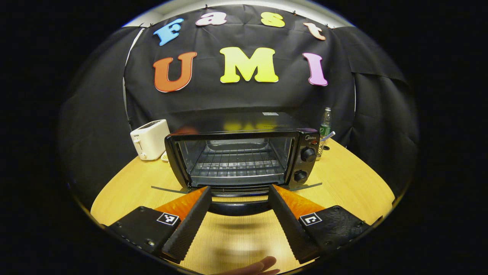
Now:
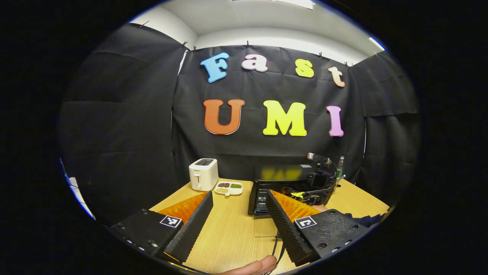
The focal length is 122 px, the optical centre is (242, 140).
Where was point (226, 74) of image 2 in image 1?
[178, 34]
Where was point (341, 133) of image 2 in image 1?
[324, 82]
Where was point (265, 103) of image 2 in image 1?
[222, 50]
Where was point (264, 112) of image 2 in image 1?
[221, 59]
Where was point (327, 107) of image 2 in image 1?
[304, 54]
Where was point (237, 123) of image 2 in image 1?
[189, 75]
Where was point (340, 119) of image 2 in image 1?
[322, 68]
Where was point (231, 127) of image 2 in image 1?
[182, 81]
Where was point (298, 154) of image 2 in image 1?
[268, 104]
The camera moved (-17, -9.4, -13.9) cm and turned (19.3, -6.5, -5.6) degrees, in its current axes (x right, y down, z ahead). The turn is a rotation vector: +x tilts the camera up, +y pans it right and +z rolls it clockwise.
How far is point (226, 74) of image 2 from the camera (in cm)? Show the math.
In image 1: (178, 34)
Lens distortion: too large to triangulate
Estimated depth ≈ 83.7 cm
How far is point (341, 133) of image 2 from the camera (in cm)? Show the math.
In image 1: (324, 82)
Lens distortion: too large to triangulate
Estimated depth ≈ 77.1 cm
